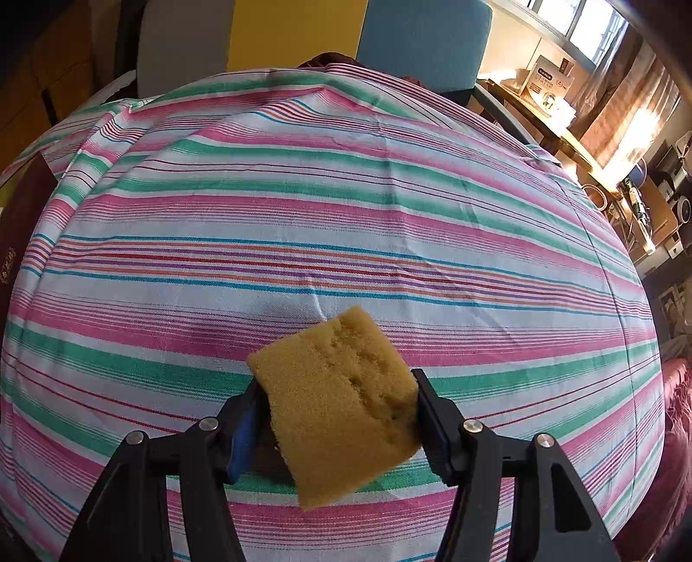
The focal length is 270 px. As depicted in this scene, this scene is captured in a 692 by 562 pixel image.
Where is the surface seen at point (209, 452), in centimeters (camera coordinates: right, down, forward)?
(-3.8, 4.4, 6.2)

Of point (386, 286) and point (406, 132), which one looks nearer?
point (386, 286)

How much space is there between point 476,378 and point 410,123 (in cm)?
28.1

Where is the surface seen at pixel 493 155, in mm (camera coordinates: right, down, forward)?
(204, -194, 270)

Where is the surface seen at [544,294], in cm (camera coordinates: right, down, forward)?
(17.6, -0.7, 17.9)

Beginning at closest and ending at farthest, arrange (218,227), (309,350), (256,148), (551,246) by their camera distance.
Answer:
(309,350), (218,227), (256,148), (551,246)

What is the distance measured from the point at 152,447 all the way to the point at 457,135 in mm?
397

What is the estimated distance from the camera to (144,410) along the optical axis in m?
0.097

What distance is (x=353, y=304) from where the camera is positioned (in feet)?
0.475

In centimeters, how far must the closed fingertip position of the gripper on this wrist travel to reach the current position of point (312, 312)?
3.6

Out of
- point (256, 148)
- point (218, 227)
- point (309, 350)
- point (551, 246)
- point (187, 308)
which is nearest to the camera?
point (309, 350)

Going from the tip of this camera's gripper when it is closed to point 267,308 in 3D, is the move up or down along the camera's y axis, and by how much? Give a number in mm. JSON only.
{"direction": "up", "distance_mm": 33}

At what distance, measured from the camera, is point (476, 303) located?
161 mm

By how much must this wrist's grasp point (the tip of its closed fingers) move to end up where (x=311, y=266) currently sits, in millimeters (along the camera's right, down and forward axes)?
(-17, -57, 21)

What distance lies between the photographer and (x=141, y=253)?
5.18 inches

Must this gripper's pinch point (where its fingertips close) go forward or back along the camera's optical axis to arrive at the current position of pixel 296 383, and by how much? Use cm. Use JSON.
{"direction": "back", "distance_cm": 3.6}

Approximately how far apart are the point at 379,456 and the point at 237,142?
0.805 feet

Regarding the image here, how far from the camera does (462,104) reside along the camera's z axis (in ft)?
1.960

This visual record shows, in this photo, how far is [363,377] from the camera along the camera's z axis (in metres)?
0.097

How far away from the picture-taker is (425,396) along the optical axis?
9.3cm

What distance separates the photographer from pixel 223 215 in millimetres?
155

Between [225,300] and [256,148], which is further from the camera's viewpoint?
[256,148]

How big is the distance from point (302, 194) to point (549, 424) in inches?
9.48

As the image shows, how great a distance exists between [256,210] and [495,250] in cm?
18.4

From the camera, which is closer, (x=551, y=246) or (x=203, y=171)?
(x=203, y=171)

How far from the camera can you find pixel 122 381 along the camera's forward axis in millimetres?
99

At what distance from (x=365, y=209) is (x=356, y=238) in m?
0.030
